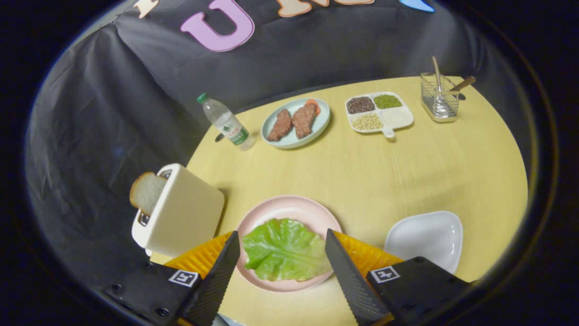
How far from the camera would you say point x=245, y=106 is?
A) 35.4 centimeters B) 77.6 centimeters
B

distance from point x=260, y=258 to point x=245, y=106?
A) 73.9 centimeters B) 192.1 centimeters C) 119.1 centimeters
A

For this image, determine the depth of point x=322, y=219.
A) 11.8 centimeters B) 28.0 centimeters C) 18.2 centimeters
B

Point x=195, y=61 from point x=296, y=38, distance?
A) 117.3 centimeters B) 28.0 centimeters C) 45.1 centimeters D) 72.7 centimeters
C

